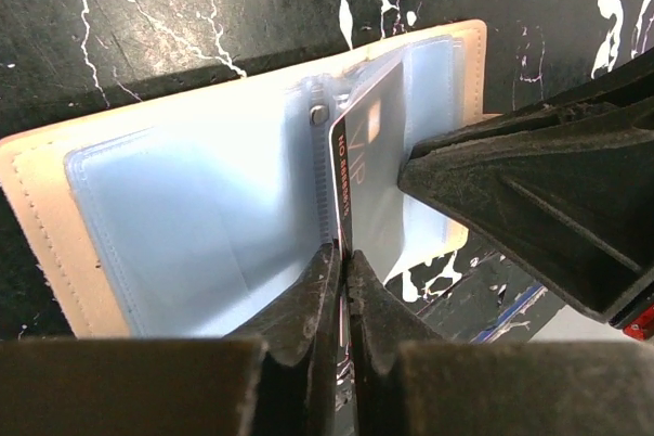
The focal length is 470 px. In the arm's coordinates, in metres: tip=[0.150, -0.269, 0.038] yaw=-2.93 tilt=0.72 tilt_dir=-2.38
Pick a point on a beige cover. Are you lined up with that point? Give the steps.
Beige cover: pixel (27, 155)
Where the gripper would land if lowered vertically: (311, 229)
Gap right in the image ≈ -0.071 m
Gap up in the image ≈ 0.047 m
Image right, in the arm's axes = (cos(yaw), sin(yaw)) = (cos(-2.93), sin(-2.93)) = (-0.978, -0.210)
Image up, in the arm's axes = (-sin(yaw), cos(yaw)) = (0.210, -0.978)
Move = gap right · image right + gap up · image up = -0.071 · (-0.978, -0.210) + 0.047 · (0.210, -0.978) = (0.079, -0.031) m
New position = tip + move = (0.150, -0.269) + (0.079, -0.031) = (0.229, -0.300) m
Distance to move = √(0.079² + (-0.031)²) = 0.085 m
Lined up (within 0.02 m)? 0.085 ≥ 0.02, so no
